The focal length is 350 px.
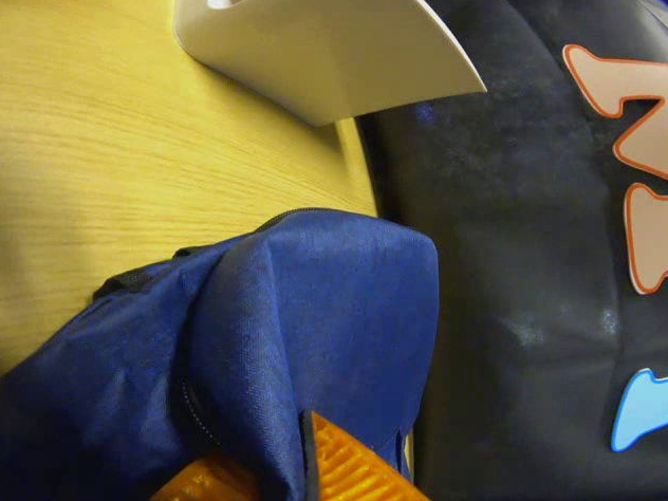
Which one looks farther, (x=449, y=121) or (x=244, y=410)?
(x=449, y=121)

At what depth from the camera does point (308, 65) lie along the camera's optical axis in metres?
0.215

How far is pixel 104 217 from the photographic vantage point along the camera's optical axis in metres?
0.111

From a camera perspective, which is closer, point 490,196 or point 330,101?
point 330,101

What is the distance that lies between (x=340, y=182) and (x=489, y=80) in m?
0.293

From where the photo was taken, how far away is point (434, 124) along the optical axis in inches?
17.46

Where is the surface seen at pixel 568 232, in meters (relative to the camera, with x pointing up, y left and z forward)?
(0.037, -0.316, 0.375)

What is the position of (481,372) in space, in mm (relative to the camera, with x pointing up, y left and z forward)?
(-203, -230, 448)

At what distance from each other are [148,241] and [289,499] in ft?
0.410

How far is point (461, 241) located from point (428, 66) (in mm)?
285

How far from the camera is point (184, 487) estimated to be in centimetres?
6.7

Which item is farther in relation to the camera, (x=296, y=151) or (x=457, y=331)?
(x=457, y=331)

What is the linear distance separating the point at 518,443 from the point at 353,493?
0.519 metres

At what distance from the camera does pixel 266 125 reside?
24.7cm

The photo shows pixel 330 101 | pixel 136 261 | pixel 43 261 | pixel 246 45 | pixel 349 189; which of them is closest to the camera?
pixel 43 261

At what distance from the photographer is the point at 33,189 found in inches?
3.24

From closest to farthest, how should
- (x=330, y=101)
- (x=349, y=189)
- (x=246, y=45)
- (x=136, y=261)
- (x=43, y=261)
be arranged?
(x=43, y=261)
(x=136, y=261)
(x=246, y=45)
(x=330, y=101)
(x=349, y=189)

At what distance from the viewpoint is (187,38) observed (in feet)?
0.524

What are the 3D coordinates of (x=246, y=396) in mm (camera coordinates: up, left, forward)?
(-49, 25, 89)

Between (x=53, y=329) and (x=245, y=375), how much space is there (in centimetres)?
7.0

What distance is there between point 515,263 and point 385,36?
1.178ft

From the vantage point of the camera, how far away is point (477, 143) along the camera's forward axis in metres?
0.420

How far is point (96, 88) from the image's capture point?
111 mm
